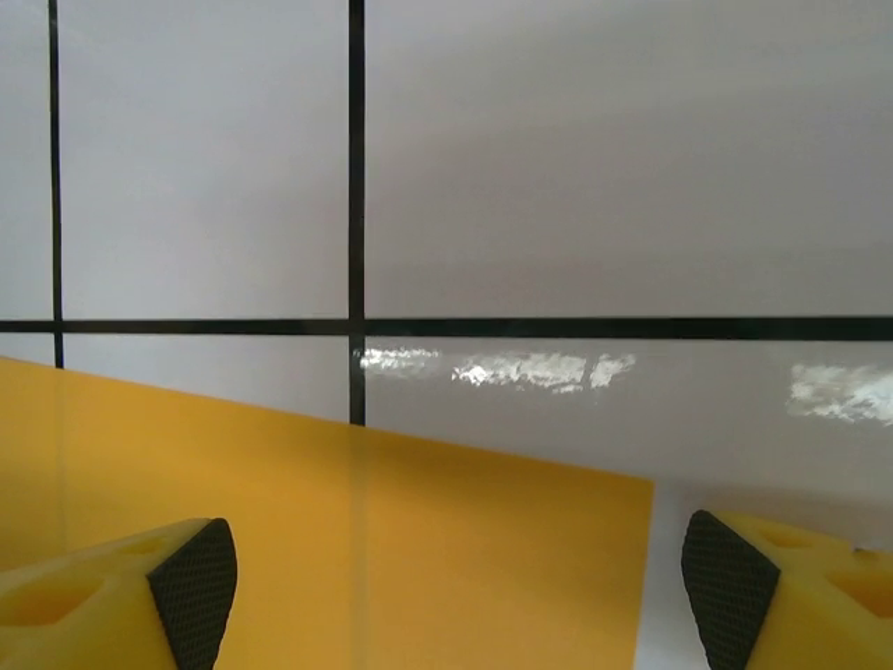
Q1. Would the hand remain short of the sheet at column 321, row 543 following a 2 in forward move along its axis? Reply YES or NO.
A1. NO

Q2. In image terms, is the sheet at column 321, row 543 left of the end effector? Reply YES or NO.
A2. YES

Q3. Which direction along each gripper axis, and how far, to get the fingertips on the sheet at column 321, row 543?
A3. left: 1.2 in / down: 0.9 in / forward: 0.9 in

